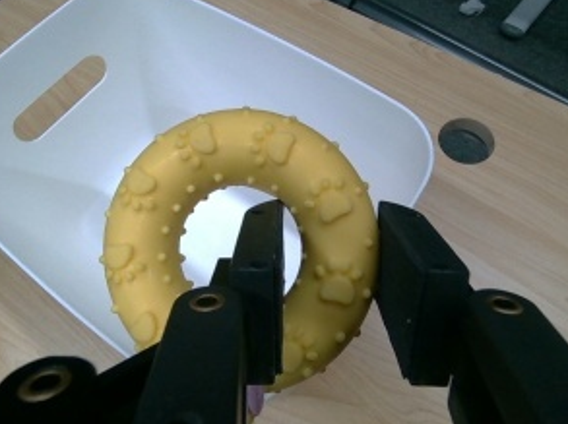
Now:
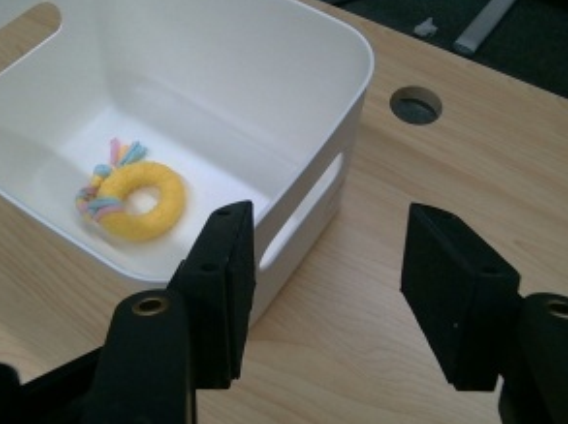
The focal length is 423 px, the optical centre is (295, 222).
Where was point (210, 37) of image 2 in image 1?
[255, 88]
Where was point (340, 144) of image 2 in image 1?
hidden
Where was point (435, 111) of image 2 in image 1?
[485, 144]
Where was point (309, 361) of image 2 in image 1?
[350, 419]
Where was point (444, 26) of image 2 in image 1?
[493, 2]
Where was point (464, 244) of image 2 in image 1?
on the gripper
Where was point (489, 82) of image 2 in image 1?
[547, 113]
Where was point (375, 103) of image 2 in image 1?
hidden
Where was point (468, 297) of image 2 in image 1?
on the gripper
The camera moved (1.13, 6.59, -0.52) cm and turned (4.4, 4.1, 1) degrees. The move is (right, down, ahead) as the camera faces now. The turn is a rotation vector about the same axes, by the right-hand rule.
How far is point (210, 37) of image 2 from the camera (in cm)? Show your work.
Same point in image 1: (255, 88)
Lens distortion: small
Without the rotation = (255, 88) rotated by (-4.4, -4.1, -1) degrees = (223, 123)
Shift in y = 123 - 37 = 86 px
Pixels from centre = 123 - 222 = -99 px
Depth = (focal length * move down - pixels from centre * move ahead) / shift = (423 * 6.59 - (-99) * (-0.52)) / 86 = (2787.57 - 51.48) / 86 = 2736.09 / 86 = 31.8 cm
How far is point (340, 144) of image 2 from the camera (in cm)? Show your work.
Same point in image 1: hidden, so can't triangulate
Depth by eye ≈ 23.2 cm
